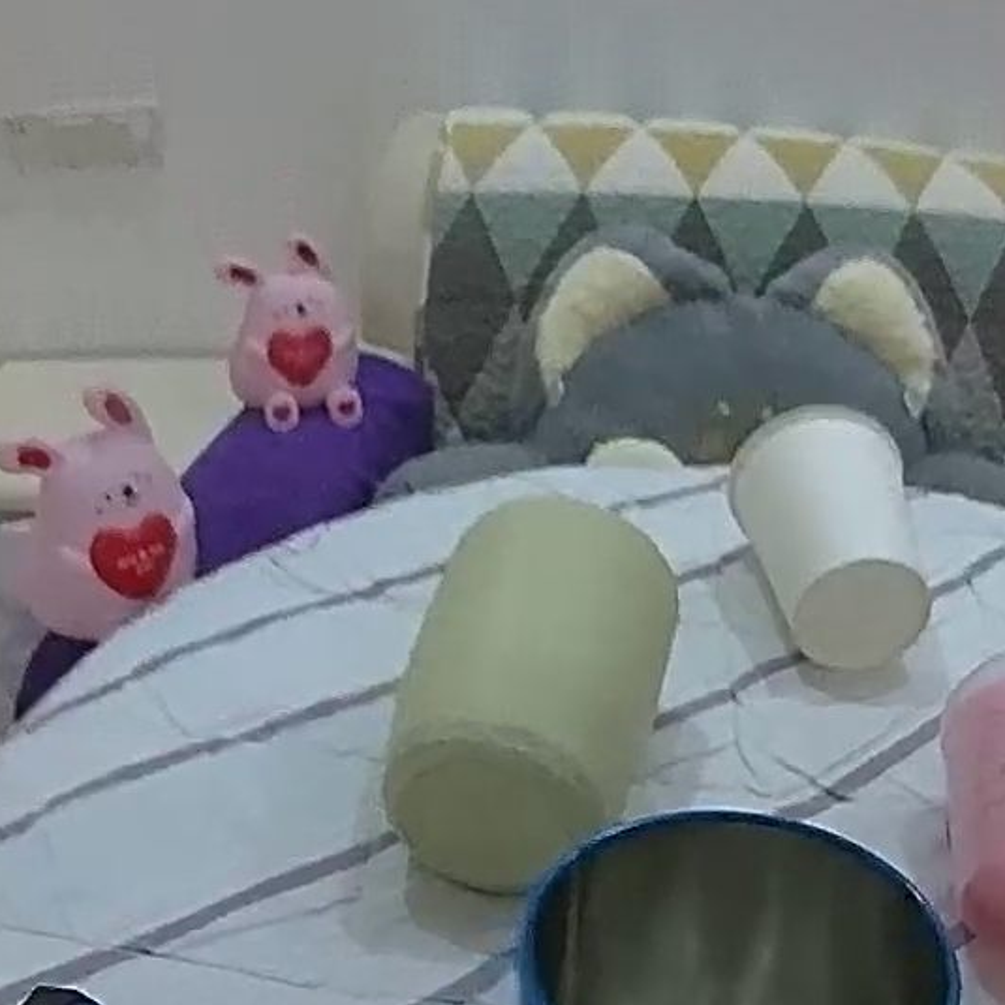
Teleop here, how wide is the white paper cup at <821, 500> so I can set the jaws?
Around 0.058 meters.
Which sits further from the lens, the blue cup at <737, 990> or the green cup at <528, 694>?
The green cup.
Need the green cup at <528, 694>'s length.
Around 0.121 meters.
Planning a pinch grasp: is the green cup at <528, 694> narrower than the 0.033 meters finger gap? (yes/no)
No.
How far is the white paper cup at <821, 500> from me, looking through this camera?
Around 0.415 meters.
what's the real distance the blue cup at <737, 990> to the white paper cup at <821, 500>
Around 0.258 meters.
